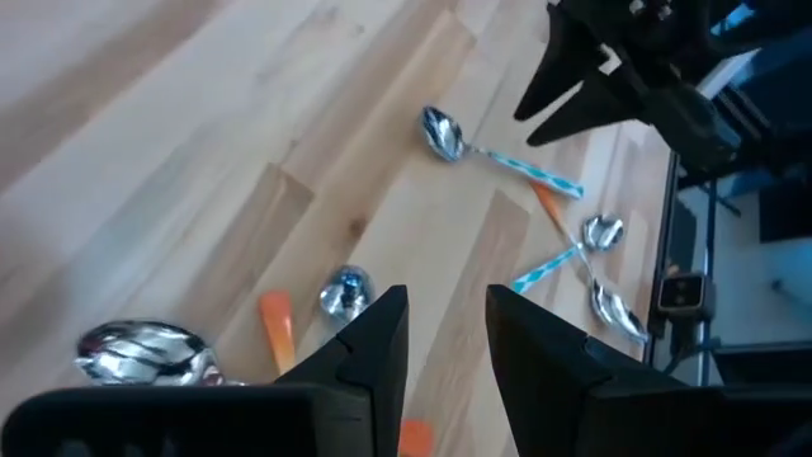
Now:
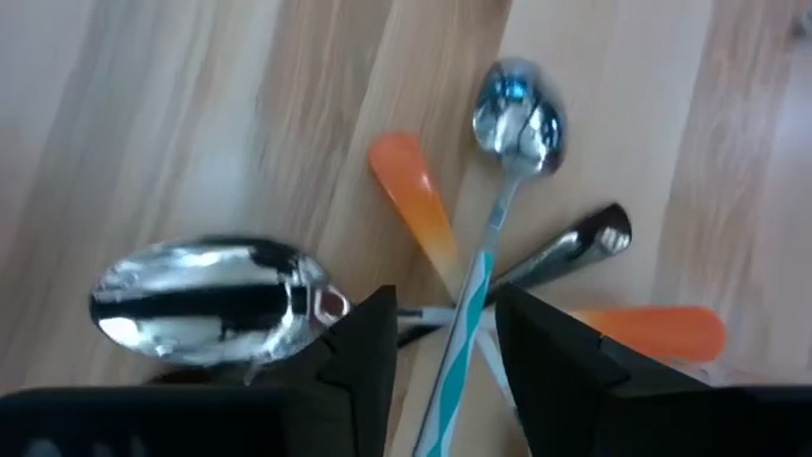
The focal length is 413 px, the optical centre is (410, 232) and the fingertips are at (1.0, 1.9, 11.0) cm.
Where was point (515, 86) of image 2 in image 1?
[353, 280]
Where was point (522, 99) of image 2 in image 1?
[354, 287]
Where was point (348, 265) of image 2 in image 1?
[229, 358]
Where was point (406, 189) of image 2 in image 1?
[275, 323]
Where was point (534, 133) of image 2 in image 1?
[355, 307]
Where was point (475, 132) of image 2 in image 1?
[321, 300]
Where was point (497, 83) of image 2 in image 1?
[344, 275]
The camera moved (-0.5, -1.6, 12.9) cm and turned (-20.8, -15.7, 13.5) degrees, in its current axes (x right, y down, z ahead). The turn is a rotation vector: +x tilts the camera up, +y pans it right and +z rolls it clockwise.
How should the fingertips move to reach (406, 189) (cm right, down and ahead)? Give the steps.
Match in image 1: (275, 323)
Lens distortion: small
Without the rotation = (275, 323) rotated by (20.8, 15.7, -13.5) degrees = (400, 185)
Shift in x = 400 - 406 = -6 px, too small to triangulate
Depth: about 13.7 cm
Right of the camera = (x - centre x) * depth / focal length = (406 - 410) * 13.7 / 413 = -0.1 cm
Down from the camera = (y - centre y) * depth / focal length = (189 - 232) * 13.7 / 413 = -1.4 cm
Offset = (right, down, depth) - fingertips = (-0.1, -1.4, 13.7) - (1.0, 1.9, 11.0) = (-1.1, -3.3, 2.7) cm
Between the fingers? no
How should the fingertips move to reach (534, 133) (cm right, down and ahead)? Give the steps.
Match in image 1: (355, 307)
Lens distortion: small
Without the rotation = (355, 307) rotated by (20.8, 15.7, -13.5) degrees = (470, 153)
Shift in x = 470 - 534 = -64 px
Pixels from centre = 470 - 410 = 60 px
Depth = (focal length * move right - pixels from centre * move ahead) / shift = (413 * (-0.5) - 60 * 12.9) / (-64) = (-206.5 - 774) / (-64) = -980.5 / (-64) = 15.3 cm
Right of the camera = (x - centre x) * depth / focal length = (534 - 410) * 15.3 / 413 = 4.6 cm
Down from the camera = (y - centre y) * depth / focal length = (133 - 232) * 15.3 / 413 = -3.7 cm
Offset = (right, down, depth) - fingertips = (4.6, -3.7, 15.3) - (1.0, 1.9, 11.0) = (3.6, -5.6, 4.3) cm
Between the fingers? no
